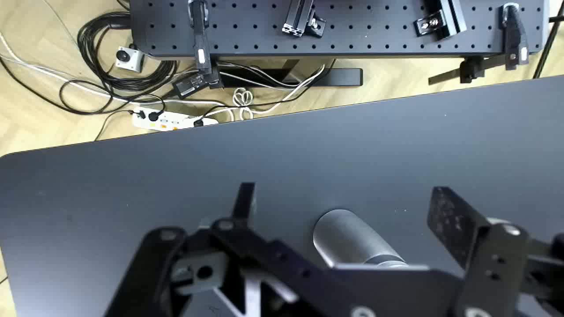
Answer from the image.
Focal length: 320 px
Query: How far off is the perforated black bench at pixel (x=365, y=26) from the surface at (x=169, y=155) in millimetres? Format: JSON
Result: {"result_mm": 382}
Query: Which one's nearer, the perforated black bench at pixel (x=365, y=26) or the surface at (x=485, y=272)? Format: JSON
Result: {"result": "surface at (x=485, y=272)"}
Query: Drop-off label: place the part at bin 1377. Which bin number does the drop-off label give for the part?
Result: The label gives bin 1377.
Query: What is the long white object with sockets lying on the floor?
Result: It is a power strip.
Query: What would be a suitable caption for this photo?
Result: A robot gripper's view of a metallic cylinder resting on a dark tabletop.
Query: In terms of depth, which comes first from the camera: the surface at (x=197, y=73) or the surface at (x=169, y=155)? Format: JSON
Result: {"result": "surface at (x=169, y=155)"}
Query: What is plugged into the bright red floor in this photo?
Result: The floor isn't bright red; it is a pale, light wood colour.
